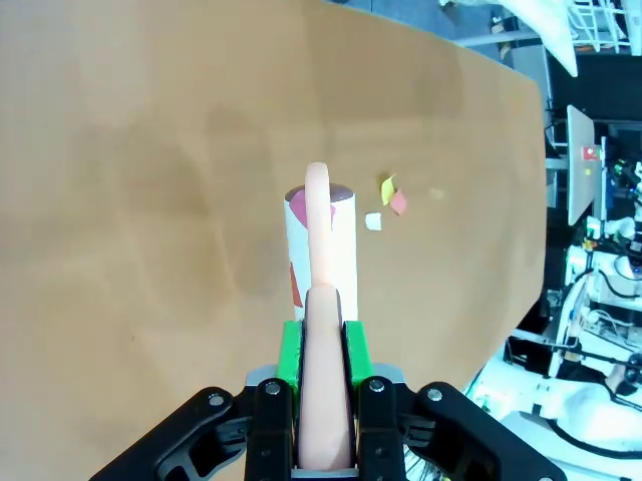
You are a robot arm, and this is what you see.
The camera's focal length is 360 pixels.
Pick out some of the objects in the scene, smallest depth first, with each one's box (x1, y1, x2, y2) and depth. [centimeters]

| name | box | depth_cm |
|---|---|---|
| pink paper piece | [289, 189, 336, 229] | 19.6 |
| white cylindrical container | [284, 183, 358, 321] | 19.7 |
| white paper piece | [365, 212, 382, 231] | 37.1 |
| yellow paper piece | [381, 174, 395, 205] | 38.0 |
| pink paper piece | [390, 189, 407, 215] | 39.7 |

